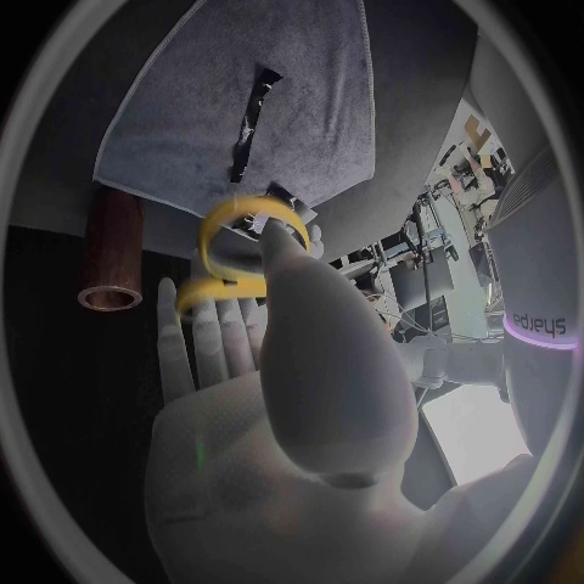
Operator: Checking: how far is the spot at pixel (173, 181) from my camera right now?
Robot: 16.6 cm
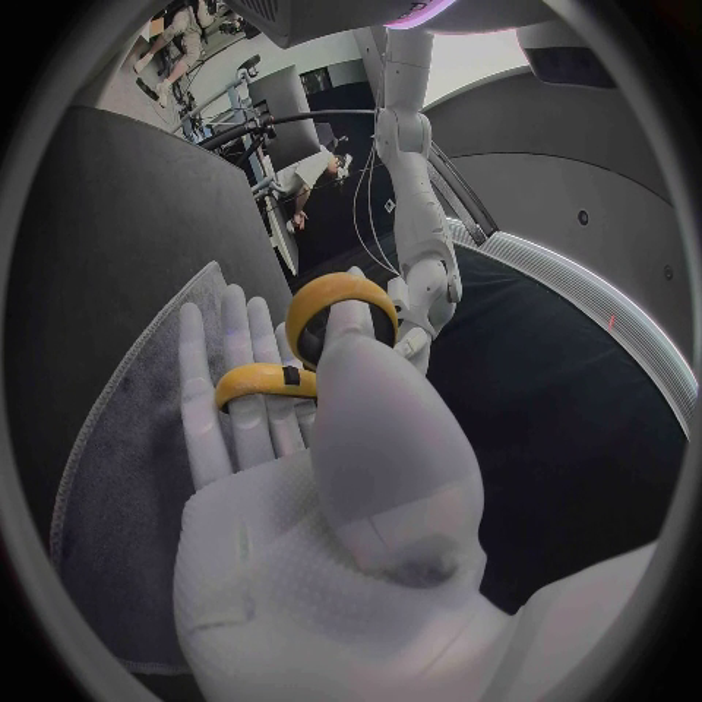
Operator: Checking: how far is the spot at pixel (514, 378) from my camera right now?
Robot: 76.4 cm
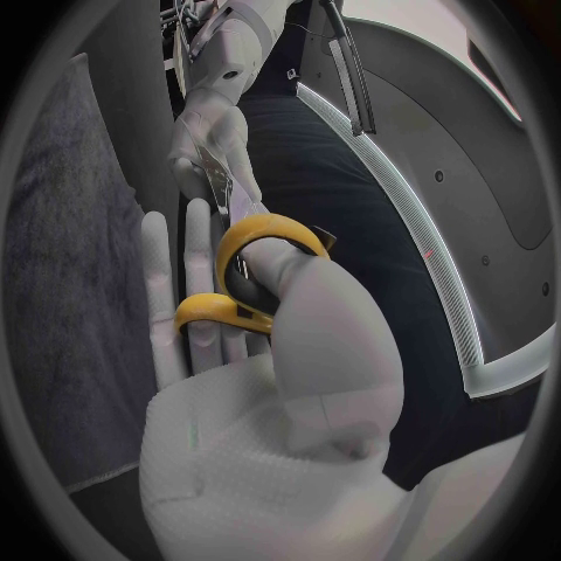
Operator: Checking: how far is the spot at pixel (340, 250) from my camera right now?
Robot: 92.9 cm
